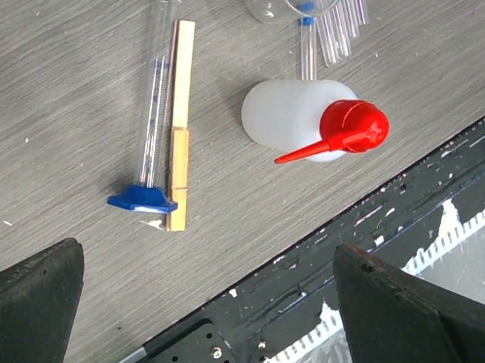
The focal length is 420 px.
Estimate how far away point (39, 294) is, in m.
0.11
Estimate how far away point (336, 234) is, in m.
0.45
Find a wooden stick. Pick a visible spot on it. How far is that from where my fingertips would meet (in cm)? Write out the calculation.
Where the fingertips would meet: at (207, 247), depth ≈ 14.9 cm
Wooden stick: at (175, 225), depth ≈ 36.9 cm
Forward = object depth - fingertip depth = 36.9 - 14.9 = 22.0 cm
Right of the fingertips ≈ -3.1 cm
Down from the fingertips ≈ 0.7 cm
Total distance = √(forward² + right² + down²) = √(22.0² + (-3.1)² + 0.7²) = 22.2 cm
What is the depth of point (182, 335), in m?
0.41
